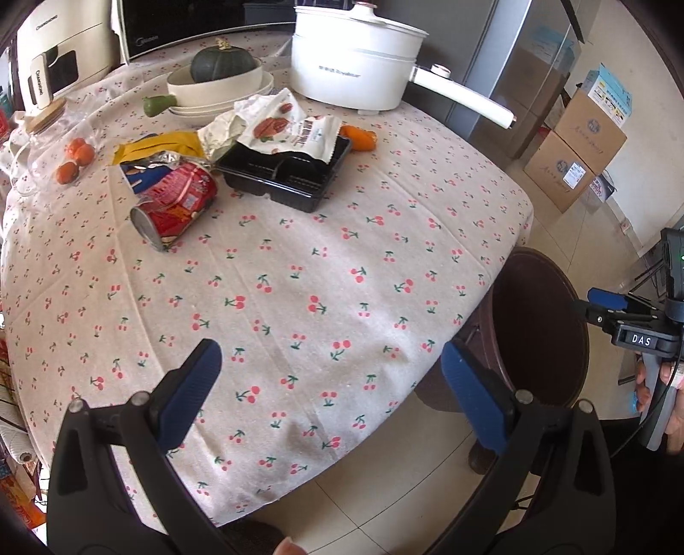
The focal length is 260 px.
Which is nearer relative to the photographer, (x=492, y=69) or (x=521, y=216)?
(x=521, y=216)

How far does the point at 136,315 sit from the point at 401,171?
33.4 centimetres

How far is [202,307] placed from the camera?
0.196m

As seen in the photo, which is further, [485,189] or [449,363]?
[485,189]

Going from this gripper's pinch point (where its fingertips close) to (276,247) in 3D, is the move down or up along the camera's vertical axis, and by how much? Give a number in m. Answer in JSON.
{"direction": "up", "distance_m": 0.053}

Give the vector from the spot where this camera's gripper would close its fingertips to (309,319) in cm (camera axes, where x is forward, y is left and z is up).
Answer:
(7.6, 1.6, -0.6)

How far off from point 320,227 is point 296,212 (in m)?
0.030

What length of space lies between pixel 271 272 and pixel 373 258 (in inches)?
3.53

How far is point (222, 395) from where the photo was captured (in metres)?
0.164

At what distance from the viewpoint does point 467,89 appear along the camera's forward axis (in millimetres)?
338

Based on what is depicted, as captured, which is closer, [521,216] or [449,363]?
[449,363]

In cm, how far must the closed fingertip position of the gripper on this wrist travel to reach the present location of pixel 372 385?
7.9

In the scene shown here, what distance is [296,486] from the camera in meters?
0.165

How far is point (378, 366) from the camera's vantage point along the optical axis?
186mm

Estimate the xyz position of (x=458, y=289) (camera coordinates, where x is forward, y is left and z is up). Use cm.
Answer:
(22.7, -12.0, -2.0)

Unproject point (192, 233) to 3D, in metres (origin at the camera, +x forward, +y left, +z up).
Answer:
(0.228, 0.134, 0.034)

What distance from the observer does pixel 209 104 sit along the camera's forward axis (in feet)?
0.908

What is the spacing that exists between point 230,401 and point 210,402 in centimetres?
1.6

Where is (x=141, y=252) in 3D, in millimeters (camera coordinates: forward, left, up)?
(209, 186, 16)

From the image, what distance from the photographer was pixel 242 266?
0.721ft

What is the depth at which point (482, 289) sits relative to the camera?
0.233 m

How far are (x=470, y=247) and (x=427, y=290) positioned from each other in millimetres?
87

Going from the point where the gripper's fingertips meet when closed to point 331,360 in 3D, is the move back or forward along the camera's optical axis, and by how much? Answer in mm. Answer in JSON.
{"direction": "forward", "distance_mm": 60}

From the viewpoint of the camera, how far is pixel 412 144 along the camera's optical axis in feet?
1.188

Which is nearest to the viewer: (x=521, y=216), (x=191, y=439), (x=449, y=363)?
(x=449, y=363)

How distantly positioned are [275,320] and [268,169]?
16.1cm

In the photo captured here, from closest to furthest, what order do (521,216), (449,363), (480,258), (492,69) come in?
(449,363) < (480,258) < (521,216) < (492,69)
